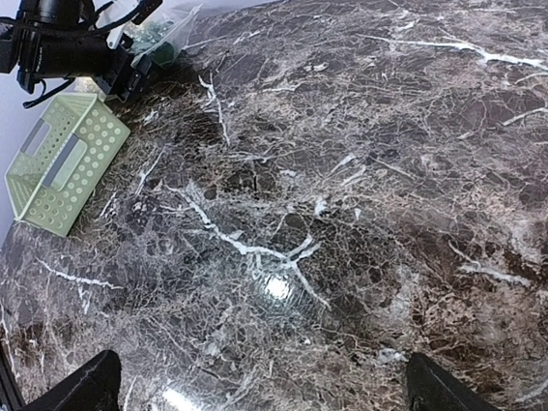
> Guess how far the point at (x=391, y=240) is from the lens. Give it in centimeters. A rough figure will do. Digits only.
21
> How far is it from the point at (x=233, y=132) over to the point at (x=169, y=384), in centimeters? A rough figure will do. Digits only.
25
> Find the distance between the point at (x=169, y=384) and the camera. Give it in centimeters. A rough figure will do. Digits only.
24
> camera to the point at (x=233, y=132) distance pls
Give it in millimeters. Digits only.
341
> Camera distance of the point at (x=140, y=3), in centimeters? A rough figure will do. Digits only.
32
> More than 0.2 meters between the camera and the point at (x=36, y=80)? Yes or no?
Yes.
